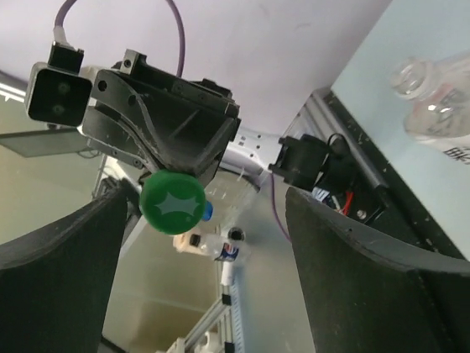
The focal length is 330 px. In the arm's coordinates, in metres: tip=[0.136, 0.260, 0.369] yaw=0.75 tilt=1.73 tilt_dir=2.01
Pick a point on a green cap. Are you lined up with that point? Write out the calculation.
Green cap: at (172, 199)
Spot straight below the gripper: (205, 190)
Error right in the image ~ -0.009 m
Error up in the image ~ -0.002 m
Image right, in the arm's axes = (cos(yaw), sin(yaw)) = (cos(0.75), sin(0.75)) = (0.732, 0.682)
Image up, in the arm's axes = (-sin(yaw), cos(yaw)) = (-0.682, 0.732)
Move = error right * image right + error up * image up = -0.009 * (0.732, 0.682) + (-0.002) * (-0.682, 0.732) = (-0.005, -0.008) m
Goal = tip + move = (0.136, 0.260) + (-0.005, -0.008) = (0.131, 0.252) m
Distance to move = sqrt((-0.005)**2 + (-0.008)**2) = 0.009 m
Lined up (within 0.02 m)? 0.009 < 0.02, so yes
